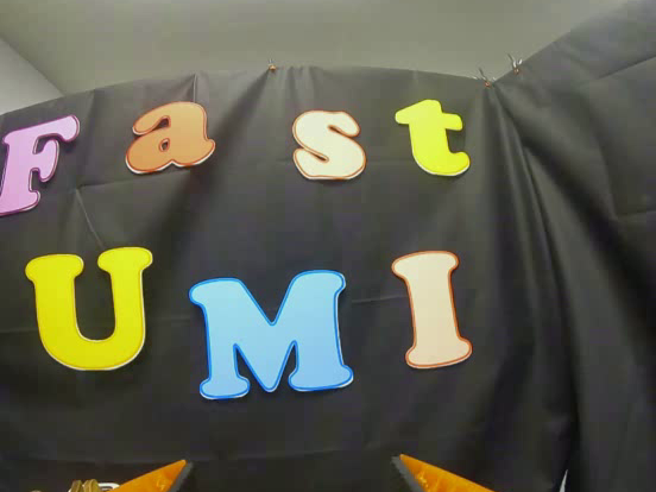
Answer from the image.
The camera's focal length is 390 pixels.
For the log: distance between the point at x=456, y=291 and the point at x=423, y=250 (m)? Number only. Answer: 0.141
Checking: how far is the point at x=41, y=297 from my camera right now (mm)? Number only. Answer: 707
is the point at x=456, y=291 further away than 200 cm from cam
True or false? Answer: False
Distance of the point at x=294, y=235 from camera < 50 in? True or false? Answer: True
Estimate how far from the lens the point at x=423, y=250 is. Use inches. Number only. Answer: 36.6
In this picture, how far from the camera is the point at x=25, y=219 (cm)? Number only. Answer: 75.6
